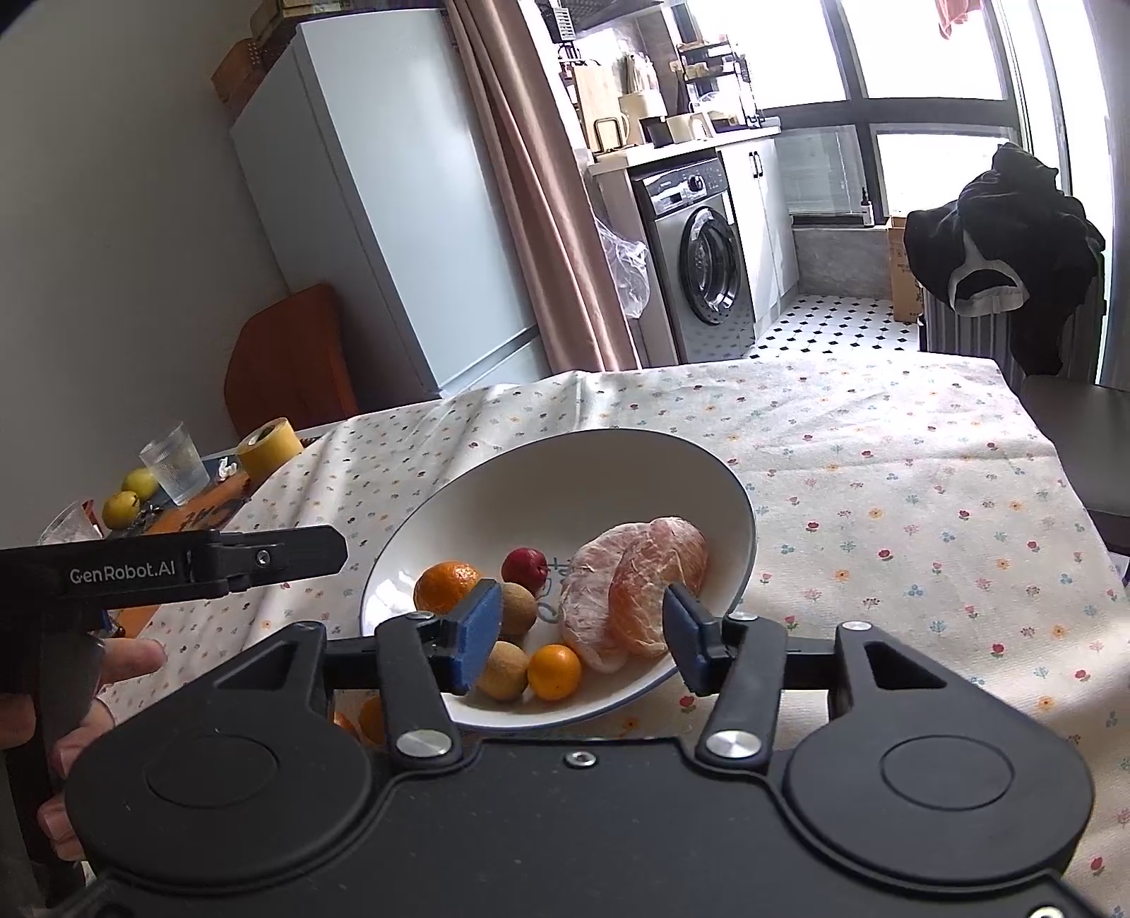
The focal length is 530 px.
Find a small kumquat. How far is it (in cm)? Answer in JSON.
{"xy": [556, 670], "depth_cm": 21.0}
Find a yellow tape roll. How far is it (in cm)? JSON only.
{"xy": [271, 444], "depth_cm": 53.5}
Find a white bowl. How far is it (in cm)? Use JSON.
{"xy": [565, 465], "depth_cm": 33.4}
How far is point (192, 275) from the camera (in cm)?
102.5
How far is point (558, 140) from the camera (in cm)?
109.3
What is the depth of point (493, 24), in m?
0.892
